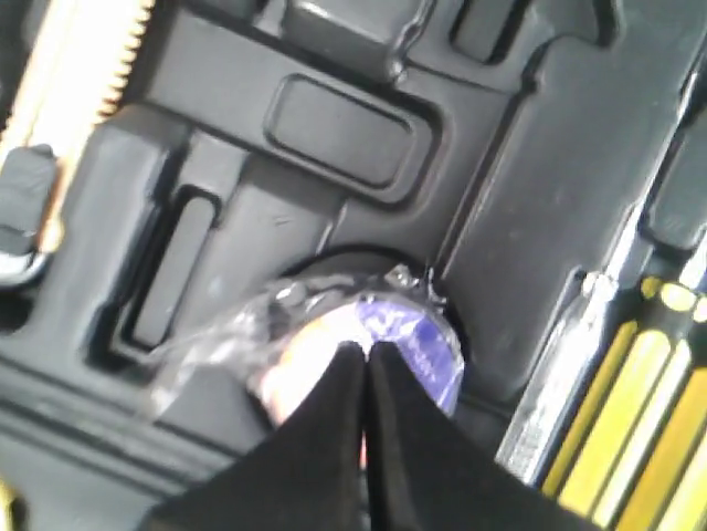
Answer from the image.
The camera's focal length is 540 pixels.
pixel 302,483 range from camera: 6.3 centimetres
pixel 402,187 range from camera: 16.0 centimetres
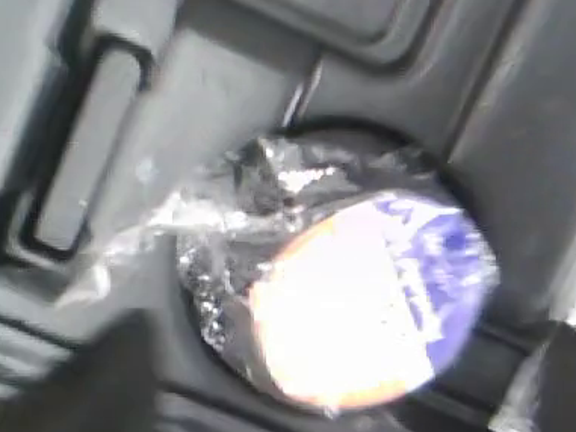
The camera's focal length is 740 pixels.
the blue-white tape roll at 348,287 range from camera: 15.1 centimetres
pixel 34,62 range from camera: 15.3 centimetres
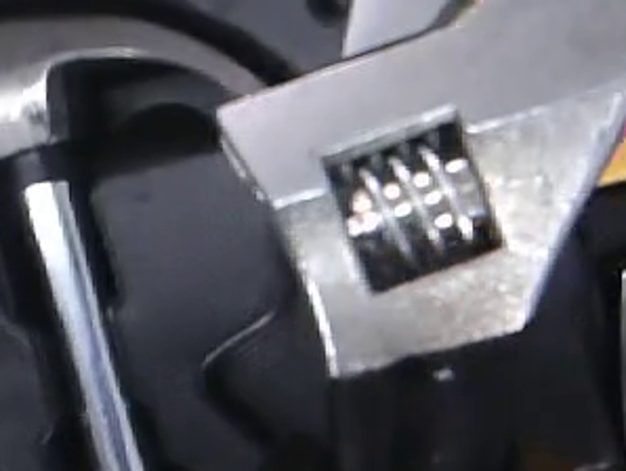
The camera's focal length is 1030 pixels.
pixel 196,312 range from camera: 20.1 centimetres
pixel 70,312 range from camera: 20.3 centimetres
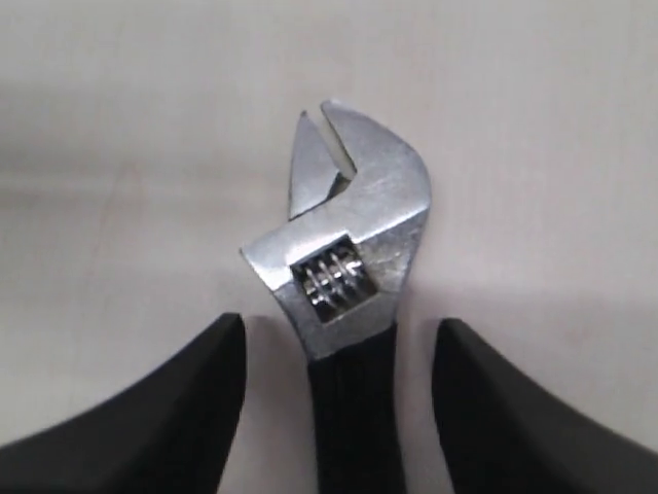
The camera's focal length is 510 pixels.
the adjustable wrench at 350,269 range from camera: 12.4 centimetres
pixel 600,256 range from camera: 12.4 centimetres
